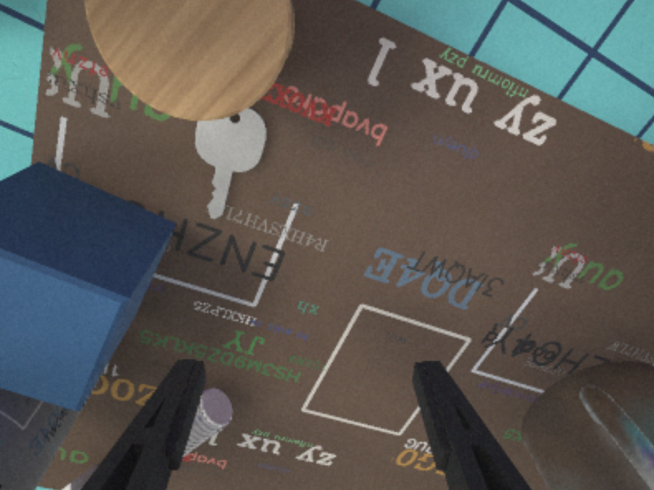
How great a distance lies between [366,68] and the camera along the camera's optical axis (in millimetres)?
141

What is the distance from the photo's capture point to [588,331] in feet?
0.681

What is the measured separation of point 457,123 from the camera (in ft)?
0.500

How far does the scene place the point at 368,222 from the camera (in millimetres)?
171

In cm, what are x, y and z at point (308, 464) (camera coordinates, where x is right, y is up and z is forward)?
(-1.1, -13.2, 24.7)

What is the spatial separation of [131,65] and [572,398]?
243 mm

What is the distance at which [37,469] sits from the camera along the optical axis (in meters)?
0.142

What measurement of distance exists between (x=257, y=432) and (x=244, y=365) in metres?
0.052

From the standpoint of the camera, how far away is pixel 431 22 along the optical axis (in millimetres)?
137

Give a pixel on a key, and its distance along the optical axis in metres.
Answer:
[230,151], 0.149 metres

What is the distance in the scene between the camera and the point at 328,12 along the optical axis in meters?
0.132

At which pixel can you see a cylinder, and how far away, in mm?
[187,4], 81 mm

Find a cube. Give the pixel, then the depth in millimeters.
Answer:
(32,283), 113 millimeters

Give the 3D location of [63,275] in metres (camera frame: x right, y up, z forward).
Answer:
(-0.075, -0.009, 0.113)

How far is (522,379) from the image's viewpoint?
22.2 centimetres
